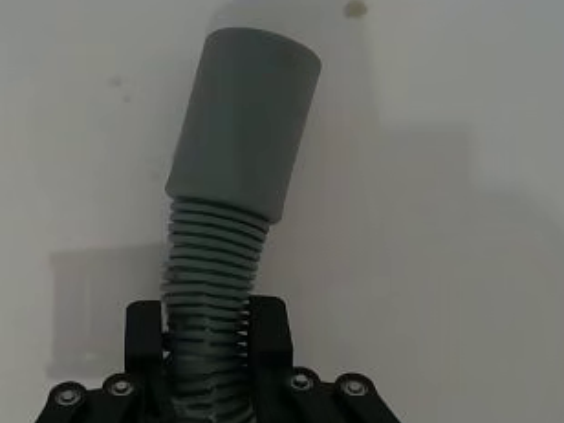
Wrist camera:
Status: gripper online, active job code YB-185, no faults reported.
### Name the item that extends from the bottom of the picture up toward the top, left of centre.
A grey corrugated hose

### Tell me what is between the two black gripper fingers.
The ribbed part of a grey hose

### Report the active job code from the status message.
The active job code is YB-185.

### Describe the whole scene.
A black gripper holds a grey ribbed hose with a smooth, wider end piece pointing upward. Behind it is a plain, pale surface with soft shadows and a small brownish spot near the top.

### Estimate the distance from the camera to the plain cuff at <246, 112>. I need it in centimeters.
15.9

